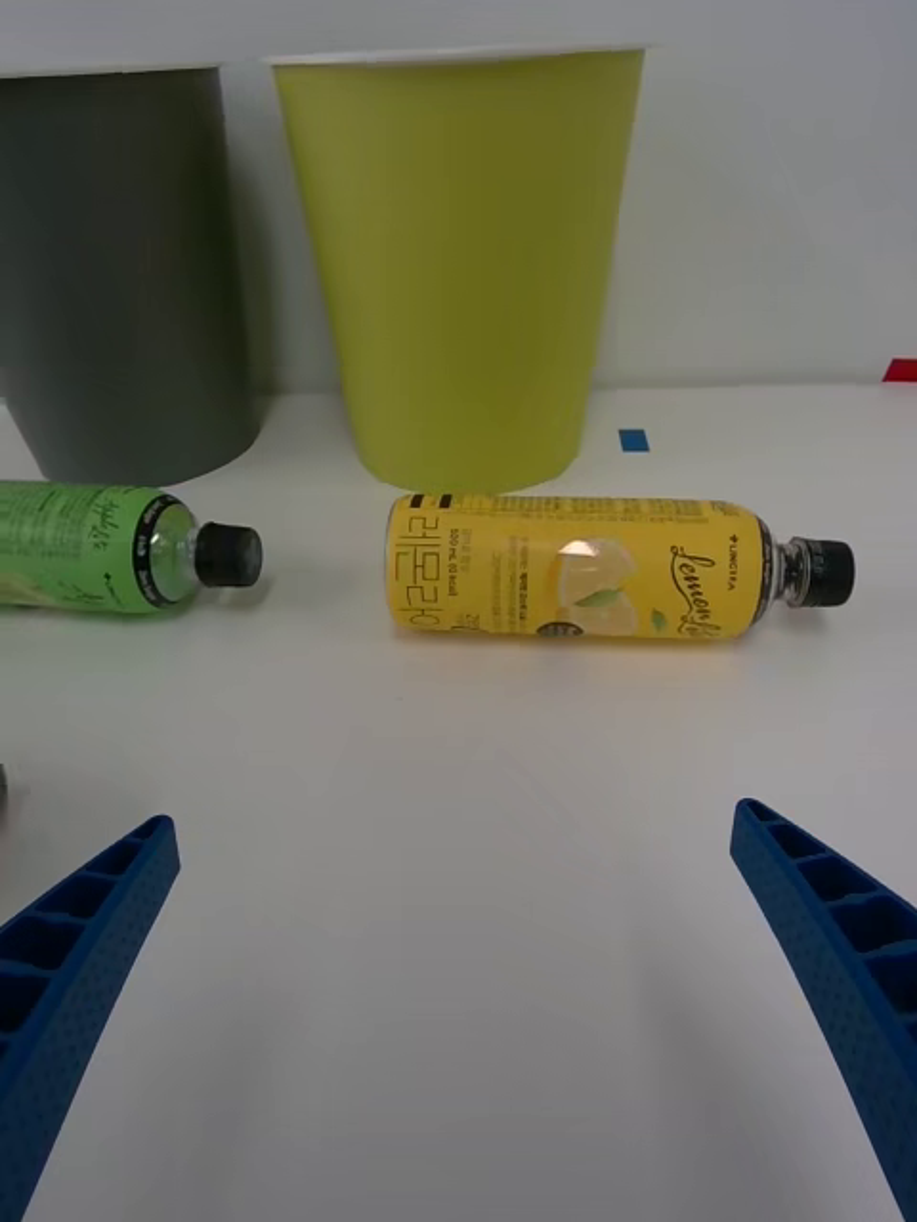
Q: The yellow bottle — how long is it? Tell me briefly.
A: Best guess, 8.2 in.
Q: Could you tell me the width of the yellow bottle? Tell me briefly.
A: Maybe 2.5 in.
